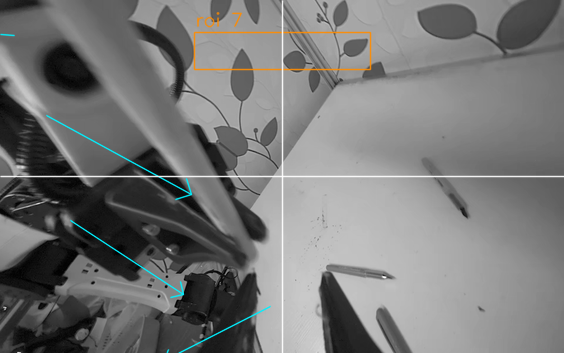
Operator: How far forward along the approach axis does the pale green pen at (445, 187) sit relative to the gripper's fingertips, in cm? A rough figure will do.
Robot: about 22 centimeters
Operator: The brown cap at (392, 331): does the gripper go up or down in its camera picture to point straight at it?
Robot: down
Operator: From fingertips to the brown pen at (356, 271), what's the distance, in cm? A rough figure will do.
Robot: about 30 centimeters
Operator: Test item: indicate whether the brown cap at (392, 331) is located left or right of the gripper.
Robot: right
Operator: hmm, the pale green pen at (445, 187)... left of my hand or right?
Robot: right
